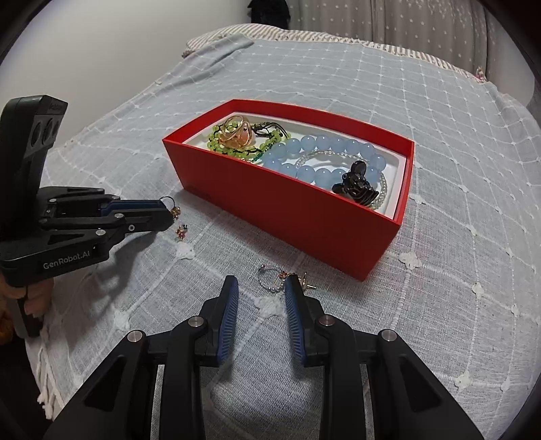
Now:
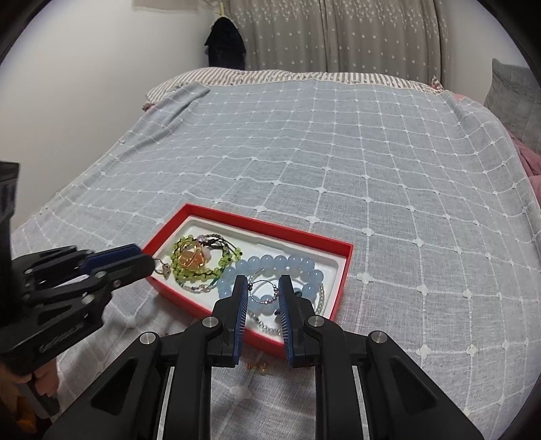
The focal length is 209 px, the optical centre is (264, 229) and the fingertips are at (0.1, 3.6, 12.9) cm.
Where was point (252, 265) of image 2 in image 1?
[305, 144]
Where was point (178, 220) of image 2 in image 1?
[219, 114]
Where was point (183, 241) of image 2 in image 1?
[225, 126]
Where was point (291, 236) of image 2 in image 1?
[349, 128]
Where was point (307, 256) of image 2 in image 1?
[367, 144]
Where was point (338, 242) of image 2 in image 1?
[400, 137]
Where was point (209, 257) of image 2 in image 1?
[254, 139]
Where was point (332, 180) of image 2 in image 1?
[378, 120]
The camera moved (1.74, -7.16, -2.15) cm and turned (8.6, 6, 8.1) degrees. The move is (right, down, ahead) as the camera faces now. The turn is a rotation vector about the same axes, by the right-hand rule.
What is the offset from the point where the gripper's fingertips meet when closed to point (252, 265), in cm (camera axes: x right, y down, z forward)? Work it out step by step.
In image 1: (305, 144)
Lens distortion: small
Corrected for the turn = (305, 144) rotated by (-8.6, -6, -8.1) degrees = (272, 176)
Shift in y = 176 − 265 = -89 px
Pixels from centre = 176 − 229 = -53 px
Depth = (focal length × move down − pixels from centre × move ahead) / shift = (209 × (-7.16) − (-53) × (-2.15)) / (-89) = (-1496.44 − 113.95) / (-89) = -1610.39 / (-89) = 18.1 cm
Right of the camera = (x − centre x) × depth / focal length = (252 − 264) × 18.1 / 209 = -1.0 cm
Down from the camera = (y − centre y) × depth / focal length = (265 − 229) × 18.1 / 209 = 3.1 cm
Offset = (right, down, depth) − fingertips = (-1.0, 3.1, 18.1) − (0.1, 3.6, 12.9) = (-1.1, -0.5, 5.2) cm
Between the fingers? no
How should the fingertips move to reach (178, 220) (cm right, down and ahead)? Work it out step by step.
In image 1: (219, 114)
Lens distortion: too large to triangulate
Depth ≈ 21.4 cm
Right of the camera ≈ -9.5 cm
Down from the camera ≈ -1.0 cm
Offset = (right, down, depth) − fingertips = (-9.5, -1.0, 21.4) − (0.1, 3.6, 12.9) = (-9.6, -4.6, 8.5) cm
Between the fingers? no
